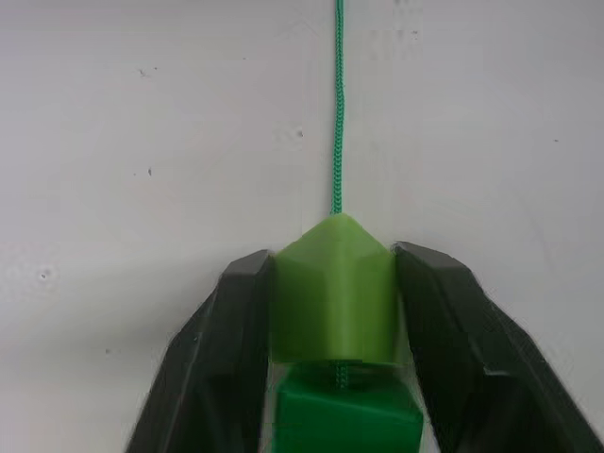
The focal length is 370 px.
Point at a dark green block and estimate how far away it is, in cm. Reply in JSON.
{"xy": [343, 414], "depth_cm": 7.6}
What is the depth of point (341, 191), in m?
0.10
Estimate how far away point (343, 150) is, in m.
0.11
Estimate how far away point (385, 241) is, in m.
0.10
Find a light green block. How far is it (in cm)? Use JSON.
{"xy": [332, 293], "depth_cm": 7.9}
